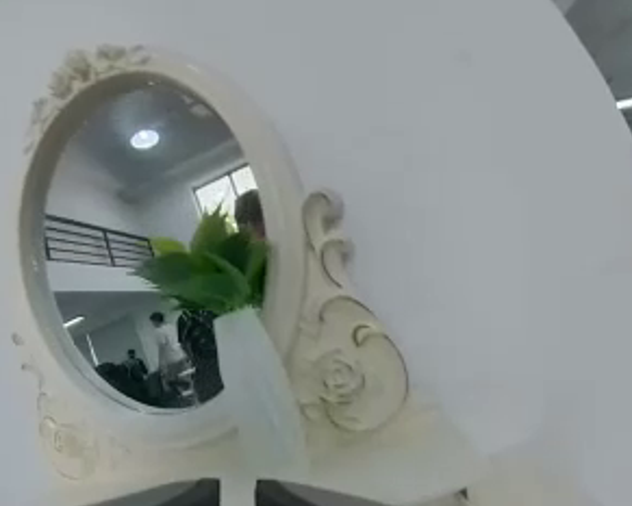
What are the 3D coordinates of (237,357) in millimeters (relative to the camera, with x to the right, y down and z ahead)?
(-78, 106, 316)

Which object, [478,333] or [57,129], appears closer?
[478,333]

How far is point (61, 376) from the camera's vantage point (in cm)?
42.5

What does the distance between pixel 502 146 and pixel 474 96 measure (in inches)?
3.07

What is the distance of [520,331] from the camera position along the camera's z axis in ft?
1.317

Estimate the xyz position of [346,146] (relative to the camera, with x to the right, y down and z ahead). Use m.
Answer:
(0.042, -0.139, 0.437)

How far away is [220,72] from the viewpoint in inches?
17.77

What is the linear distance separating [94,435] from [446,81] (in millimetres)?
781

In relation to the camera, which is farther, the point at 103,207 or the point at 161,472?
the point at 103,207

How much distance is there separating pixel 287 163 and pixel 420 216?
17.9 cm

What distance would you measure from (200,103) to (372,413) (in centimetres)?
50.0

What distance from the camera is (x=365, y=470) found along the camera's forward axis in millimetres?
341

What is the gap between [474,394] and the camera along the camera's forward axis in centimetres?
39.2

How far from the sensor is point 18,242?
45.2 cm

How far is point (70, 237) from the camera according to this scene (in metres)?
0.503

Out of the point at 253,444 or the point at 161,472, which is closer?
the point at 253,444

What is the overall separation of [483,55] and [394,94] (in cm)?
16.1

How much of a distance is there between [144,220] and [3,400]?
19.82 inches

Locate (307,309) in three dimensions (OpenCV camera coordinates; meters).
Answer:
(-0.010, 0.070, 0.406)

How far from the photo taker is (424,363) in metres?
0.398

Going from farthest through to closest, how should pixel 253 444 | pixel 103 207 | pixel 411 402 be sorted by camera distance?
pixel 103 207, pixel 411 402, pixel 253 444

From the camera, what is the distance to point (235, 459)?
0.395m

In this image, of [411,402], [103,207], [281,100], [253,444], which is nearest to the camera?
[253,444]
